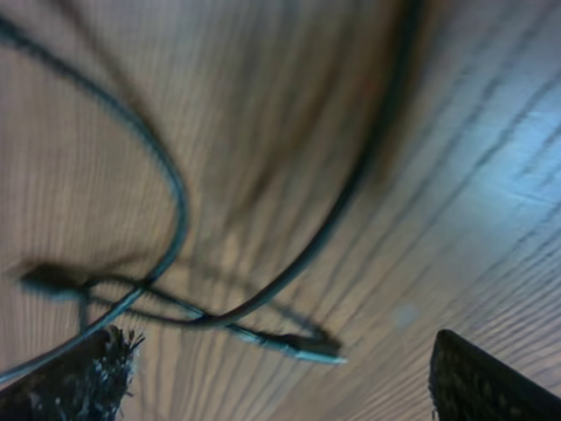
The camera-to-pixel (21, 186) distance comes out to 16.4 centimeters.
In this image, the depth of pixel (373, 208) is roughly 13.2 centimeters.
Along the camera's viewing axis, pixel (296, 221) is 14.3 centimeters out.
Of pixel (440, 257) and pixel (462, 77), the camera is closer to pixel (462, 77).
